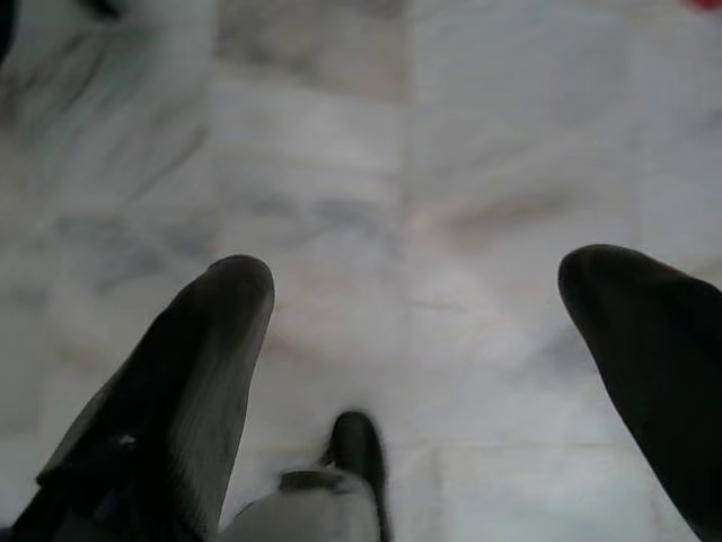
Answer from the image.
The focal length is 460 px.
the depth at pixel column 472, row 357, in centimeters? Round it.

62 cm or so.

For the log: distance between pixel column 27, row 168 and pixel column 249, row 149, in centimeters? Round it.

I'd say 43 cm.

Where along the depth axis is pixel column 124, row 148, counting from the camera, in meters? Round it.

0.81 m from the camera.

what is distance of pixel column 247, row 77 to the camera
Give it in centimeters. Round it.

Close to 79 cm.

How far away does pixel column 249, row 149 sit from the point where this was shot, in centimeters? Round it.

Its depth is about 76 cm.

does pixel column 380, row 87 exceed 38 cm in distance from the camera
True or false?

True

